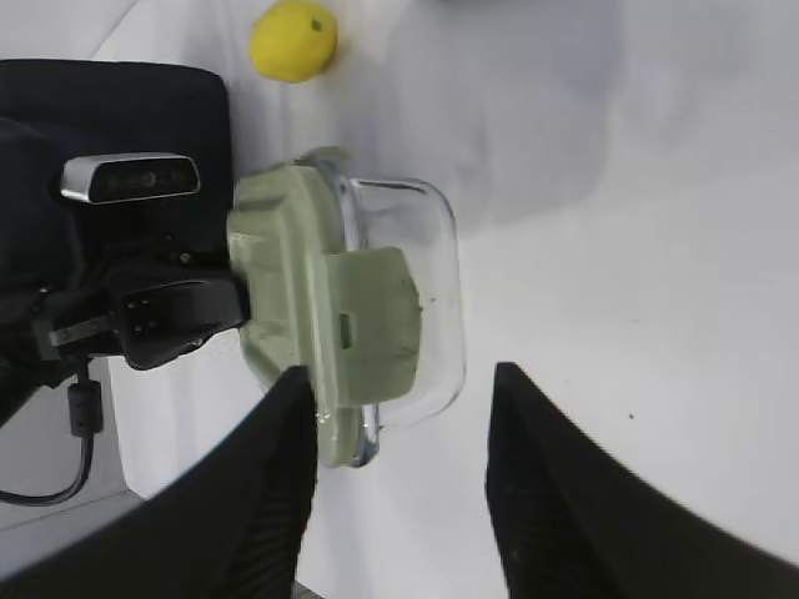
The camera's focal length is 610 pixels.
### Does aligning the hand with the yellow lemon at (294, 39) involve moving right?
no

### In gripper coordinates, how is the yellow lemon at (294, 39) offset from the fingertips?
6.0 centimetres to the left / 4.8 centimetres up / 32.8 centimetres forward

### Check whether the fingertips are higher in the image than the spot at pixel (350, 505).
yes

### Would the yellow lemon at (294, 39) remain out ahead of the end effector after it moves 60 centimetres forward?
no

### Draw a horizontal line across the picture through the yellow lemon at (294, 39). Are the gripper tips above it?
no

